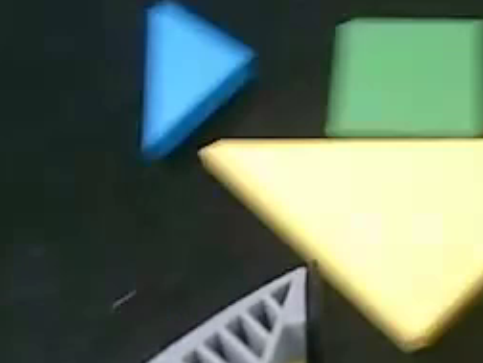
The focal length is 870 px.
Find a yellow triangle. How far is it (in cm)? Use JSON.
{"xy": [409, 219], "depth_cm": 18.7}
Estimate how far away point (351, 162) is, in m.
0.195
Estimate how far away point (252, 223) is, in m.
0.199
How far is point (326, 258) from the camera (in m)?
0.185
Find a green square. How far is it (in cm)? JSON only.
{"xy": [409, 75], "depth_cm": 20.5}
